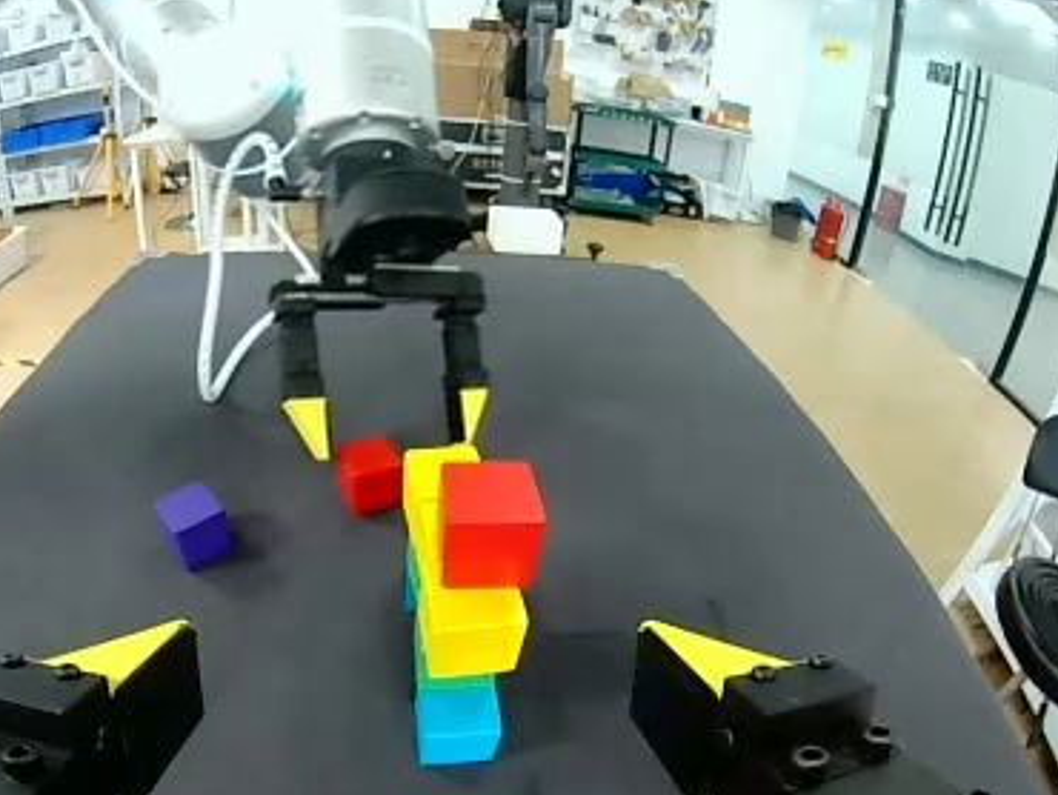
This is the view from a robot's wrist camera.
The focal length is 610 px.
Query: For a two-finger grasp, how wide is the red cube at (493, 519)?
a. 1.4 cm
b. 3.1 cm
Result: b
